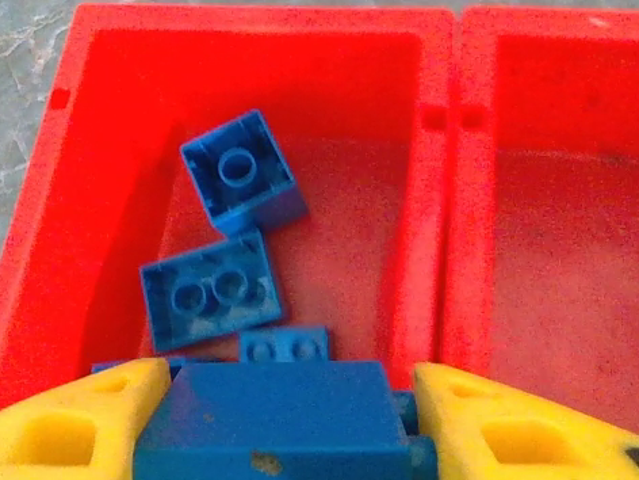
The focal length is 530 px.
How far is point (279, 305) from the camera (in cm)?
18.5
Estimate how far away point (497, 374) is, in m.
0.186
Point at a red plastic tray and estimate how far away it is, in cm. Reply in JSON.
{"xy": [585, 286], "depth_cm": 19.0}
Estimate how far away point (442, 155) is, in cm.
13.6
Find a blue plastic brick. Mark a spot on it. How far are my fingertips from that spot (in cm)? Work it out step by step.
Where the fingertips would meet: pixel (297, 390), depth ≈ 9.3 cm
Blue plastic brick: pixel (240, 171), depth ≈ 18.8 cm
Ahead = object depth - fingertip depth = 18.8 - 9.3 = 9.5 cm
Right of the fingertips ≈ -2.0 cm
Down from the fingertips ≈ -4.2 cm
Straight-line distance = sqrt(ahead^2 + right^2 + down^2) = sqrt(9.5^2 + (-2.0)^2 + (-4.2)^2) = 10.6 cm
